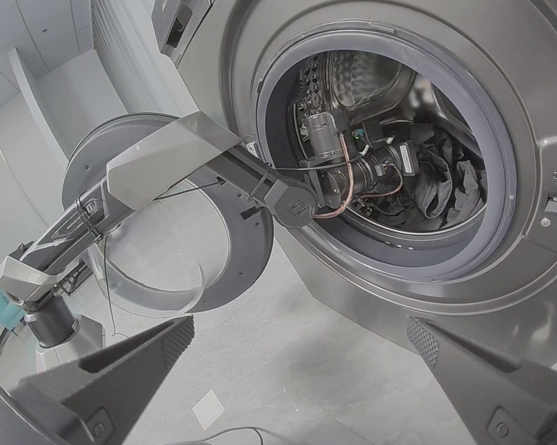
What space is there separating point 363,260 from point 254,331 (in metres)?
0.525

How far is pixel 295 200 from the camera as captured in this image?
0.264m

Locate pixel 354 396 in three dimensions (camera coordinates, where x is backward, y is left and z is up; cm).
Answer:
(-42.9, -16.5, -40.1)

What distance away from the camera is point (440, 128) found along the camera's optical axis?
1.132 ft

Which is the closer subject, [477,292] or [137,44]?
[477,292]

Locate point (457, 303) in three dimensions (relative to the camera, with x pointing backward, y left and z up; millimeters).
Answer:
(-234, -228, -110)

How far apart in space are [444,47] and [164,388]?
103.9 centimetres

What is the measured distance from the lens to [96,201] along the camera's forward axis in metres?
0.229

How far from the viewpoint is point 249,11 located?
0.172 metres

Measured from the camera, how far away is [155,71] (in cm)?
144.8

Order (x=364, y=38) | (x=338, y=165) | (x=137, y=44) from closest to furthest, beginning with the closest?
(x=364, y=38)
(x=338, y=165)
(x=137, y=44)

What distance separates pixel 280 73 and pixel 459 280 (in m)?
0.303

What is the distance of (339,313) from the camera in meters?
0.624

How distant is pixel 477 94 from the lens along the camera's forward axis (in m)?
0.099

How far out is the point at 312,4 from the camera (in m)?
0.134

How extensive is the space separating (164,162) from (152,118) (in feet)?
0.547

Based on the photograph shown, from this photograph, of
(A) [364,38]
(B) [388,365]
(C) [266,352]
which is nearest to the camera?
(A) [364,38]

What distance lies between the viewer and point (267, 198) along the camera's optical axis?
0.856ft

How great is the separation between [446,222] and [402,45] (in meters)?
0.283

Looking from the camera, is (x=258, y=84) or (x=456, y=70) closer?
(x=456, y=70)

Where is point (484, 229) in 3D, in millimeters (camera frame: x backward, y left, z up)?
(-153, -179, -9)

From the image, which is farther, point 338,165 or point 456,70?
point 338,165

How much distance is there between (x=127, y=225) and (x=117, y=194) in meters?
0.215
